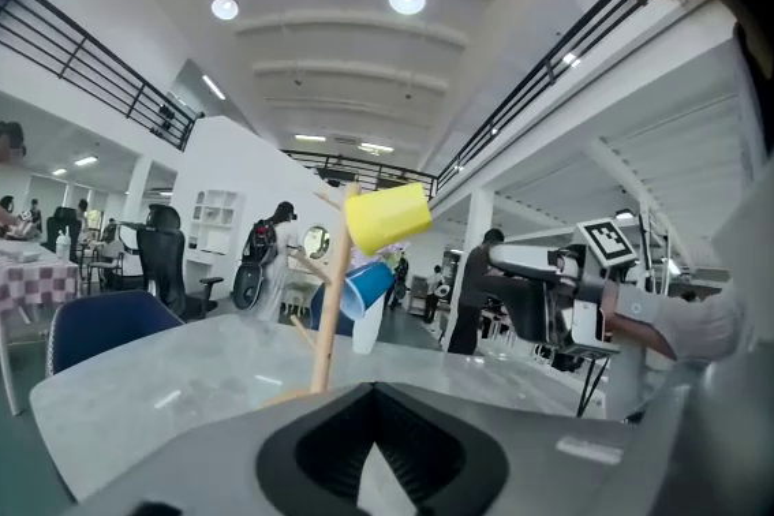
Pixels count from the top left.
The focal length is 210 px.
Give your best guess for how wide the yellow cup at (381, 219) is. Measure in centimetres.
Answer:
Approximately 5.1cm.
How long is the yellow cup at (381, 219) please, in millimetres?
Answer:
Around 77mm long.
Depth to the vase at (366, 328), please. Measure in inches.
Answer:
The depth is 22.0in.
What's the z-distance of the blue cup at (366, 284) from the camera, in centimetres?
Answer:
Roughly 26.9cm.
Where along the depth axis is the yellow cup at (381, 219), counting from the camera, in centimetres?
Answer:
19.0cm from the camera.
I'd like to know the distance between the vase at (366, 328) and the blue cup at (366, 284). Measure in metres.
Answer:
0.314m
